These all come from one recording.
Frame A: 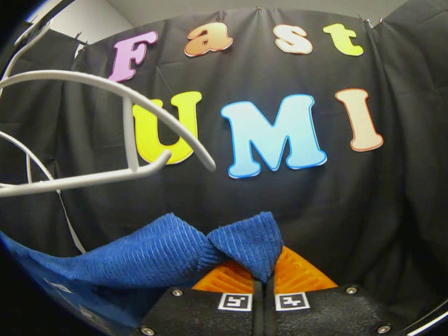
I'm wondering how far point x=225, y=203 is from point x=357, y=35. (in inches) About 46 inches.
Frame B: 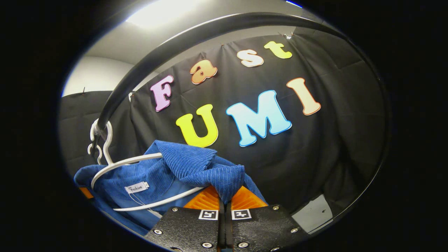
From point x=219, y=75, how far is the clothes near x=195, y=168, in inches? About 31 inches.
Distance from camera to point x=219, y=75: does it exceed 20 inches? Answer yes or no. Yes.
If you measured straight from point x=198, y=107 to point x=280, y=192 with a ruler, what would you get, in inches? About 36 inches.
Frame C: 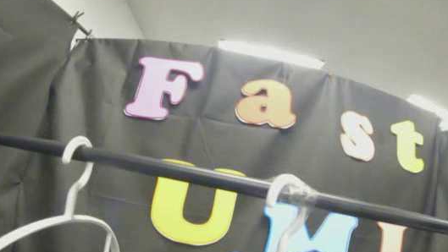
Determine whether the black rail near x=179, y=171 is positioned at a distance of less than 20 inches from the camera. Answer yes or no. Yes.
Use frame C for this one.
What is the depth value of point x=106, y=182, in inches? About 34 inches.
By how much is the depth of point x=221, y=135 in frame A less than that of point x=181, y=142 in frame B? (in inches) 4 inches.
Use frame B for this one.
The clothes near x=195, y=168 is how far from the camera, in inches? About 5 inches.
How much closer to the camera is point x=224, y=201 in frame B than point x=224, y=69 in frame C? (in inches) 41 inches.
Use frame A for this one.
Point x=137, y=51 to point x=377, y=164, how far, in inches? About 50 inches.
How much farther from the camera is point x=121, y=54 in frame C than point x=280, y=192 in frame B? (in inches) 21 inches.
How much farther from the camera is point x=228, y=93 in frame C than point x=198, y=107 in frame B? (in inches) 13 inches.
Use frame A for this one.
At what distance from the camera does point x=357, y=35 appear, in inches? About 24 inches.
